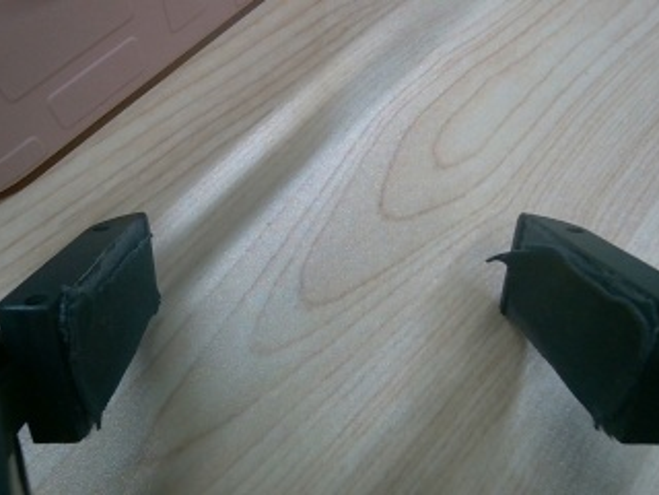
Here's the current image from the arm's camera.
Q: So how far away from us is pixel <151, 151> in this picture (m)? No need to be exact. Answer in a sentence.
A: By my estimate, pixel <151, 151> is 0.11 meters from the camera.
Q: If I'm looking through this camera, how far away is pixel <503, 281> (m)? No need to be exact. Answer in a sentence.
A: Pixel <503, 281> sits 0.11 meters from the camera.
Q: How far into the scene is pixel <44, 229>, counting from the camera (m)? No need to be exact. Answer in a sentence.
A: From the viewpoint of this photo, pixel <44, 229> is 0.10 meters away.
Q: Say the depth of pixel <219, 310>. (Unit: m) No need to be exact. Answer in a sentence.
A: In camera coordinates, pixel <219, 310> has a depth of 0.10 meters.
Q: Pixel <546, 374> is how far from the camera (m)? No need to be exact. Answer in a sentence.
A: Pixel <546, 374> lies at roughly 0.10 meters from the camera.
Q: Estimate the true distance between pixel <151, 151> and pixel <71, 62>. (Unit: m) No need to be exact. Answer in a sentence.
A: Pixel <71, 62> lies at a distance from pixel <151, 151> of about 0.03 meters.
